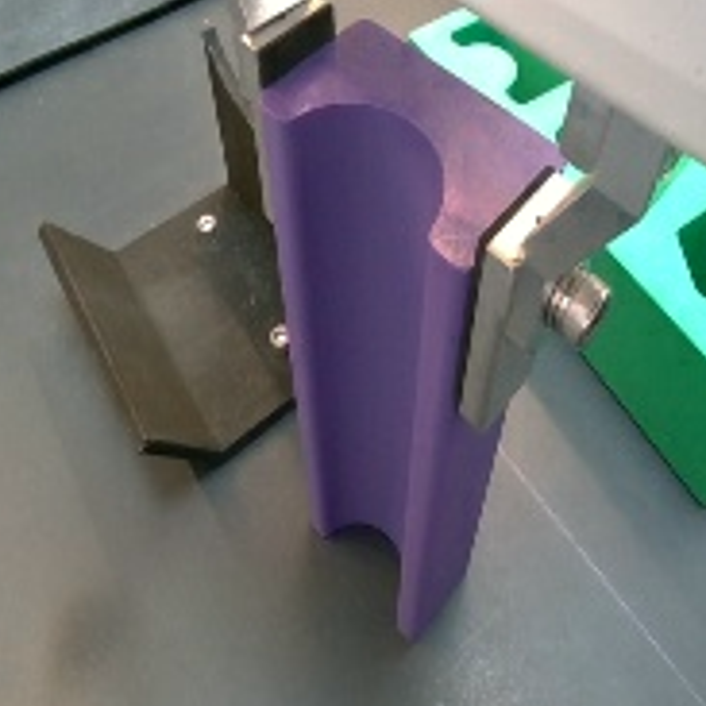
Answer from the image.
Can you estimate how far the spot at pixel (90, 491) is from the spot at pixel (692, 480)? [inches]
Answer:
10.1 inches.
Check whether the distance from the camera to the spot at pixel (692, 480) is below 20 inches. True or false?
Answer:
True.
From this vantage point, how far off is the spot at pixel (584, 491)? [inches]
Answer:
9.9 inches.
